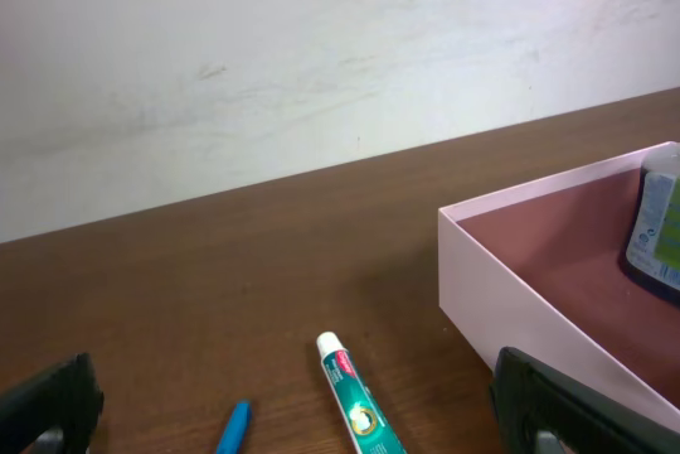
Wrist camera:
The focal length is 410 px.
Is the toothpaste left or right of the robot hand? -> right
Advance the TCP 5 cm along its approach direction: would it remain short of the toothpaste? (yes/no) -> Yes.
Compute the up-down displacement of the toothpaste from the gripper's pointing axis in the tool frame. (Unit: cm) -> 13.5 down
